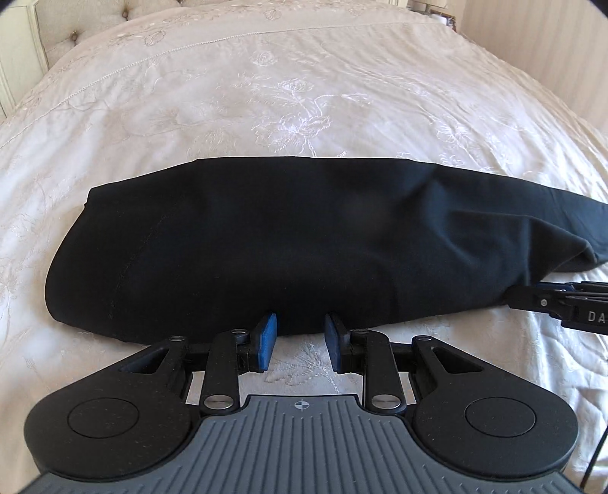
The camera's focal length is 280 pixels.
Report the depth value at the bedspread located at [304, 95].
About 333 millimetres.
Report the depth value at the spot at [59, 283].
About 153 millimetres.
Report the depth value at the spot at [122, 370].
About 68 millimetres.
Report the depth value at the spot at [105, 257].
About 156 millimetres.
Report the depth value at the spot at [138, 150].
About 271 millimetres.
